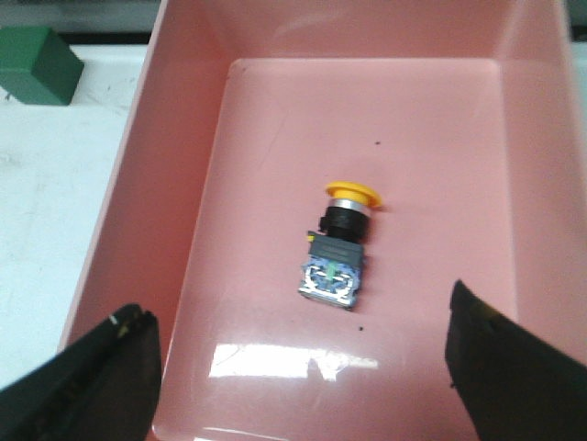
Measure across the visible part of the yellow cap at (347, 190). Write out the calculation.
Physical size: about 3.6 cm
Opposite edges: (326, 185), (381, 199)
Apparent size = sqrt((381 - 326)^2 + (199 - 185)^2) = 57 px
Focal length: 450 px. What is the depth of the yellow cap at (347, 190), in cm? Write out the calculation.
Distance from the camera = focal length * physical size / apparent size = 450 * 3.6 / 57 = 28.4 cm
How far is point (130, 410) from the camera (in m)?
0.101
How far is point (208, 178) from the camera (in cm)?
34.6
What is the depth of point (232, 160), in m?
0.349
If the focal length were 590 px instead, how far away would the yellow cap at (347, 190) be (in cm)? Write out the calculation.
Distance from the camera = focal length * physical size / apparent size = 590 * 3.6 / 57 = 37.3 cm
